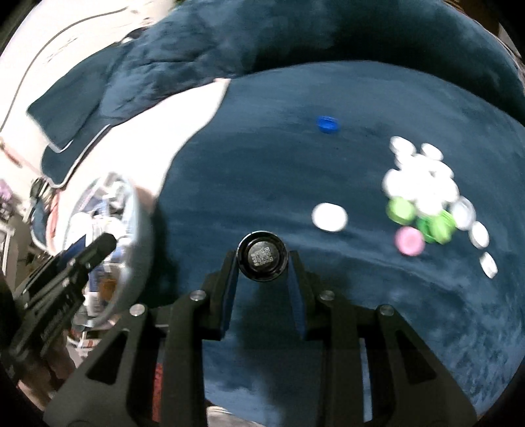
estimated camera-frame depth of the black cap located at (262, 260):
0.11 metres.
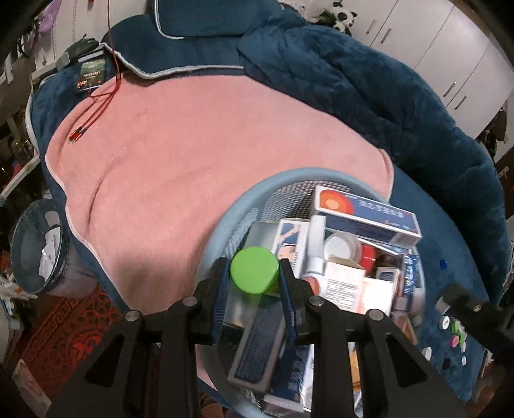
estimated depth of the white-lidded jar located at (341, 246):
0.17 metres.
